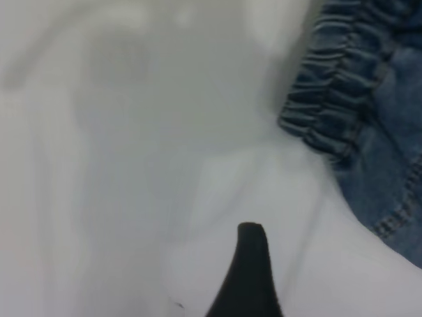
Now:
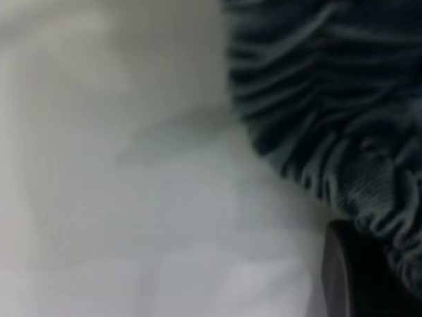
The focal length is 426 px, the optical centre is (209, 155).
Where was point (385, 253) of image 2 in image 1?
on the gripper
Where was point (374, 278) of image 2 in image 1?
on the gripper
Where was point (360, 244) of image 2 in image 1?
on the gripper
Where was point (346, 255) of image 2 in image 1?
on the gripper
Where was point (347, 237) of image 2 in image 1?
on the gripper
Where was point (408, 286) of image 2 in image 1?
on the gripper
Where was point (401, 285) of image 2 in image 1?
on the gripper
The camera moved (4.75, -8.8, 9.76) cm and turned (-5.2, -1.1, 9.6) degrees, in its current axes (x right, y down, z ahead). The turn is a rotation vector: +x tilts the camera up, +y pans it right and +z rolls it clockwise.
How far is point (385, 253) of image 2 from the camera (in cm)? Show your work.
Match in image 1: it moves with the camera, so can't triangulate
Depth by eye ≈ 10.8 cm
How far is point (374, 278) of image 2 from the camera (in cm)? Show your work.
Match in image 1: it moves with the camera, so can't triangulate
Depth by eye ≈ 9.8 cm
